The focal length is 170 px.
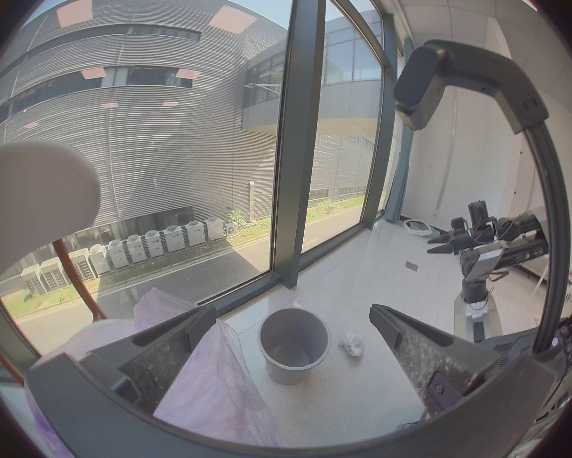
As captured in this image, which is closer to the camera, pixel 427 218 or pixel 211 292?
pixel 211 292

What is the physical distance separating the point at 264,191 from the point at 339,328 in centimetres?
76.4

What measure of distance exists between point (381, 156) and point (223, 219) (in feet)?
5.80

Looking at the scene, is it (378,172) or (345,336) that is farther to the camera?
(378,172)

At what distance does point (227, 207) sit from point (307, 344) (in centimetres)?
65.2

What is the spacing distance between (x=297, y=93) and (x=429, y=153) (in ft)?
8.63

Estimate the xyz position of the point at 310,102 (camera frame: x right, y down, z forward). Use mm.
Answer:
(100, -512, 568)

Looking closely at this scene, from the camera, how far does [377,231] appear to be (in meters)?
1.85

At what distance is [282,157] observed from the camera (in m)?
0.73

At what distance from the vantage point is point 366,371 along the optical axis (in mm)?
506

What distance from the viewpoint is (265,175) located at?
2.537ft

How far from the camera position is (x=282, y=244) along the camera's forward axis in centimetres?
87.7

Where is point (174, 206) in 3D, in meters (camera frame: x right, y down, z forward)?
(-0.405, -0.082, 0.530)

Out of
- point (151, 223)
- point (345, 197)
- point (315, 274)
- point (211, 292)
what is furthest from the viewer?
point (345, 197)

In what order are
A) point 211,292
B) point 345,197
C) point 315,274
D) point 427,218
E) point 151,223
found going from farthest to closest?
point 427,218
point 345,197
point 315,274
point 211,292
point 151,223

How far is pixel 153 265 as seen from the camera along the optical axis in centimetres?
53.8

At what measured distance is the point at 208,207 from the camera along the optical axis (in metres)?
0.63

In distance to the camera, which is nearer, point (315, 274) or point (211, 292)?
point (211, 292)

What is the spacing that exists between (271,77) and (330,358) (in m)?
1.23

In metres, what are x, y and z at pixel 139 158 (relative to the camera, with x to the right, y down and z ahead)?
(-0.456, -0.219, 0.388)

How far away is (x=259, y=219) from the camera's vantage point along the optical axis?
0.85 metres

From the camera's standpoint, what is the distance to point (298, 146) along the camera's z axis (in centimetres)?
66.1

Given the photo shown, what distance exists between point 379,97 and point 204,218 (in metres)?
2.11
